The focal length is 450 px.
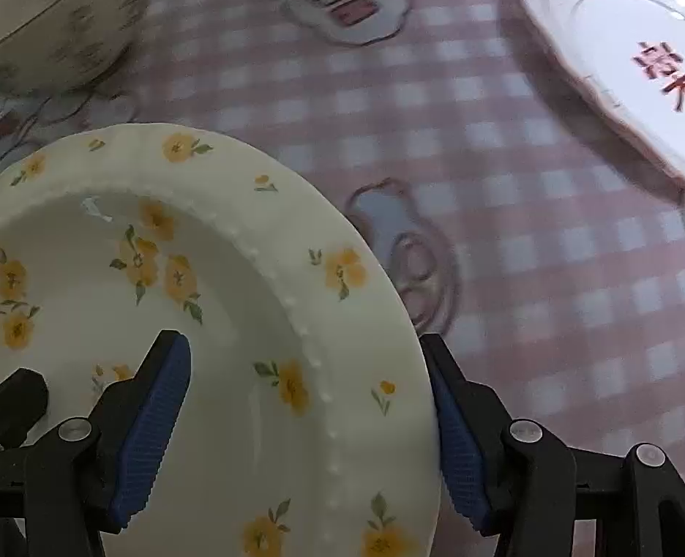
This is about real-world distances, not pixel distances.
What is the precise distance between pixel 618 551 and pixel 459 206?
0.120 meters

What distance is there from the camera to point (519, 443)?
0.252 ft

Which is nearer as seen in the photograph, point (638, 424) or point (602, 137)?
point (638, 424)

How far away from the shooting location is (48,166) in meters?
0.126

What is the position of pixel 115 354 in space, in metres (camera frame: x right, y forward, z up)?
(-0.074, 0.135, -0.027)

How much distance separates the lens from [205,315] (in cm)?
12.7

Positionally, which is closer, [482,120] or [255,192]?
[255,192]

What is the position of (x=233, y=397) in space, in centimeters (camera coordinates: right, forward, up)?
(-3.0, 12.2, -3.4)

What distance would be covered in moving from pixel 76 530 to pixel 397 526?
65mm

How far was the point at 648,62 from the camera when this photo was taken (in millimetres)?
162

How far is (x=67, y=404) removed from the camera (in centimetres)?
13.1

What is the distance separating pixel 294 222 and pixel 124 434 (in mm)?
65

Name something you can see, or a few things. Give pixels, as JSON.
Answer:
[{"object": "plate", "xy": [184, 326]}]

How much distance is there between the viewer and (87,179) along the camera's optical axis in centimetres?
12.3

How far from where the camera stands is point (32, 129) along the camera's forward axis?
0.181 meters

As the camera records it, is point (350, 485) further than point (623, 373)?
No

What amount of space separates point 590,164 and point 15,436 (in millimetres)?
225

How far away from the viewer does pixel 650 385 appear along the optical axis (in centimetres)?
12.7
